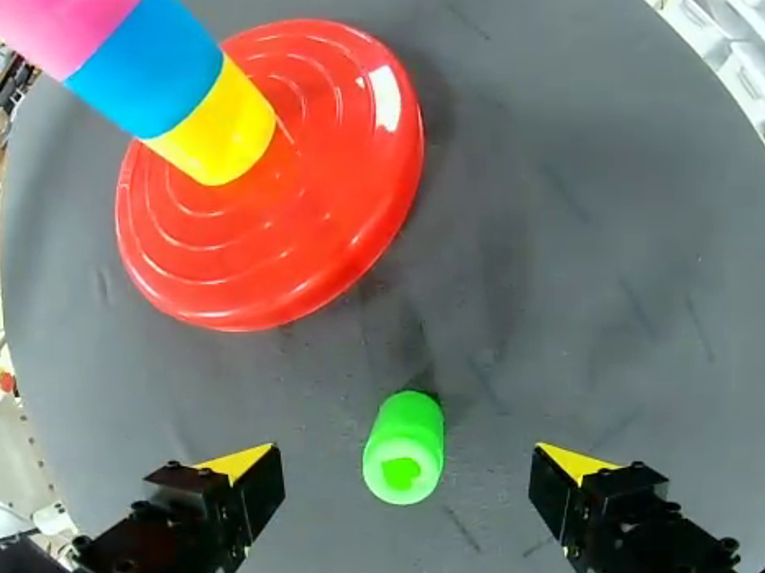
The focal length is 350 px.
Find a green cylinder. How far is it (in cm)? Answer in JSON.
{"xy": [403, 455], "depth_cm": 9.4}
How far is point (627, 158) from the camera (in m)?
0.14
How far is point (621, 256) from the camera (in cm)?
13.9
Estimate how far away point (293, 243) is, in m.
0.12
